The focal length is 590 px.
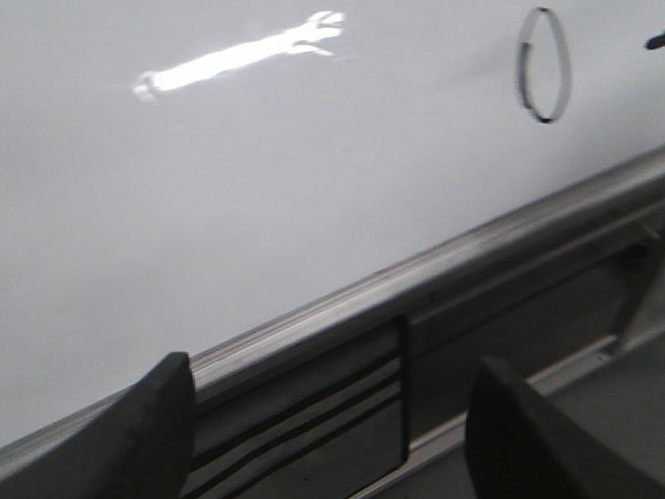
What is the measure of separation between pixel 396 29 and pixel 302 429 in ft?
1.037

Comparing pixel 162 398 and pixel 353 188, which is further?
pixel 353 188

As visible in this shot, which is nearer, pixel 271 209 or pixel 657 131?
pixel 271 209

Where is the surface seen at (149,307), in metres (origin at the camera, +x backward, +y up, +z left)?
(-0.307, -0.030, 0.093)

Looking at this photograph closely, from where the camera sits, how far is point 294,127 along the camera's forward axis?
1.007 feet

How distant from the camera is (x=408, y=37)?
1.037ft

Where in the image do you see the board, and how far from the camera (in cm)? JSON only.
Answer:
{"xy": [239, 53], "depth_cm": 28.9}

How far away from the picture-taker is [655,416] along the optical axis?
1128 mm

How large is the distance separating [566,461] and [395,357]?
40.1 centimetres

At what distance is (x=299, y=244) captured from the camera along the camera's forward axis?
0.324m

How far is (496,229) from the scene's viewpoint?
0.362 m

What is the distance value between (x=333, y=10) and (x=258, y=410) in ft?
0.917

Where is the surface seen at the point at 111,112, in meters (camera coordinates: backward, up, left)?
(-0.279, 0.064, 0.104)

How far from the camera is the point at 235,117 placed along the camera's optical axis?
296 millimetres

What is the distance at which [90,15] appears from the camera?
267mm

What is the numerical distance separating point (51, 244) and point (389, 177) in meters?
0.176

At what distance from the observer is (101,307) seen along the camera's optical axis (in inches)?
11.77
